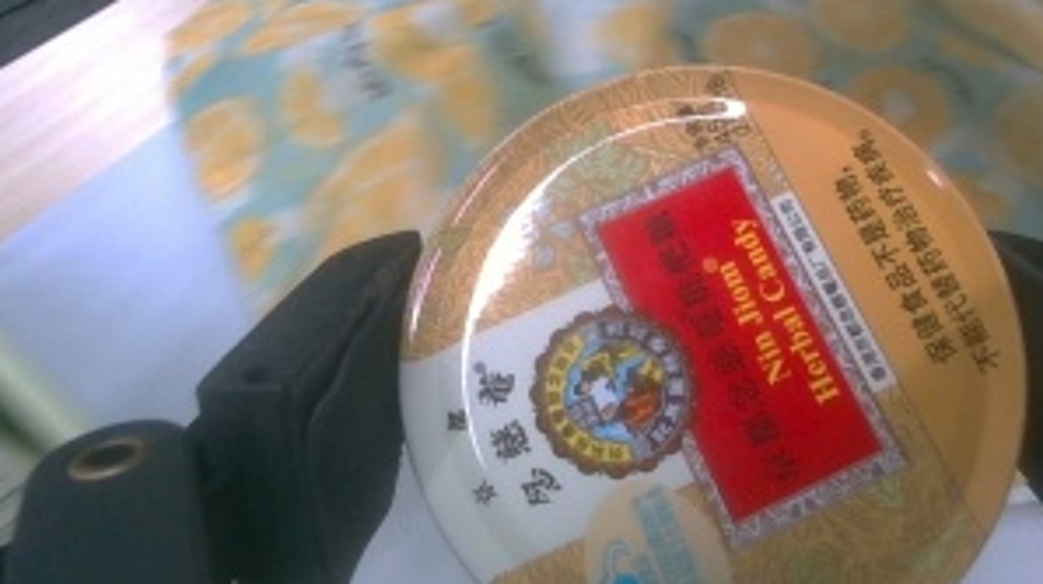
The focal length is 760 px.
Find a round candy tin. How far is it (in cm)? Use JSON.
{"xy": [712, 358], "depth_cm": 7.4}
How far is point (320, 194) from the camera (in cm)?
28.6
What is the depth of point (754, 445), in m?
0.07
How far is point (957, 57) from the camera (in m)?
0.23
